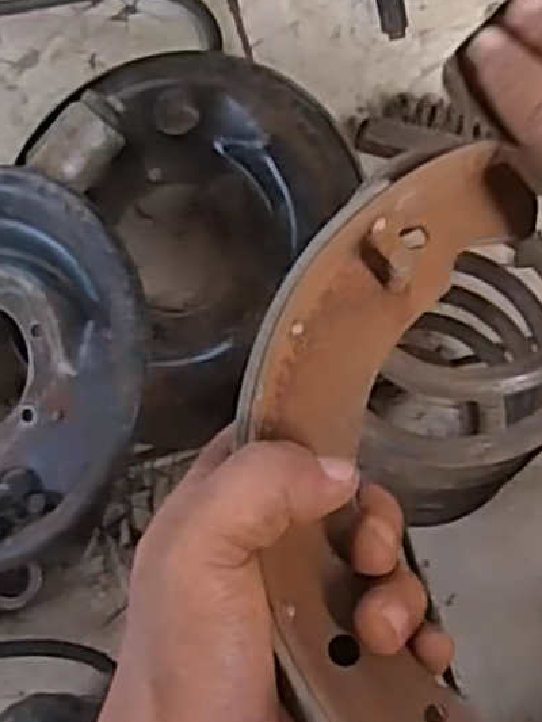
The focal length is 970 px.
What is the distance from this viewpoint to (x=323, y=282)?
32.0 centimetres

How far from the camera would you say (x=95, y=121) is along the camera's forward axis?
66.6 centimetres

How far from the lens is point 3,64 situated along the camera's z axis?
2.557 ft

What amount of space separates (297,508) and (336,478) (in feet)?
0.051

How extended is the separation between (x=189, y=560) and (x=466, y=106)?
181mm

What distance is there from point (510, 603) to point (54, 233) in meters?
0.397

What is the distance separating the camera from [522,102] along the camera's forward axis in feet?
1.035

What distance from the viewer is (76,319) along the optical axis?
649 mm

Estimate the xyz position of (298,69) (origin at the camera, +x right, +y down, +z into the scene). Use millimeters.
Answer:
(20, -221, 760)

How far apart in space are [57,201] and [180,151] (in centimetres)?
10.1

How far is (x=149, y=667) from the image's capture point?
252mm

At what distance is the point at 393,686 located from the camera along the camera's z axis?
0.890ft

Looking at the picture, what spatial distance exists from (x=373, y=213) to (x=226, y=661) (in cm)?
15.2

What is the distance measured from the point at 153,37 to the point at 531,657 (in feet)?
1.762

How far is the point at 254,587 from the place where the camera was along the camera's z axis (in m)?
0.253

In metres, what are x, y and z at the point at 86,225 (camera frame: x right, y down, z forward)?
(-0.120, -0.086, 0.627)

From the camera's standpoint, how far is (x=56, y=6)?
2.602 feet

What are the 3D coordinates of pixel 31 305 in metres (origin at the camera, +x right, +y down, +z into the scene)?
(-0.161, -0.037, 0.649)
